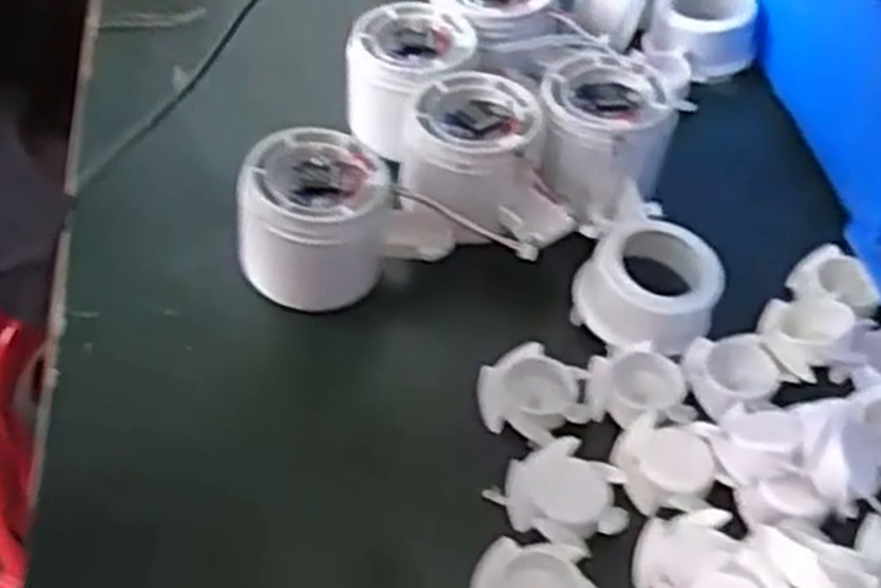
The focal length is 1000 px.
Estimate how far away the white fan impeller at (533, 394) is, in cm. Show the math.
Edge pixels: (478, 407), (588, 407)
True span ≈ 4.2 cm
Span in pixels = 588 − 478 = 110 px
Distance = focal length × true span / span in pixels = 1000 × 4.2 / 110 = 38.2 cm
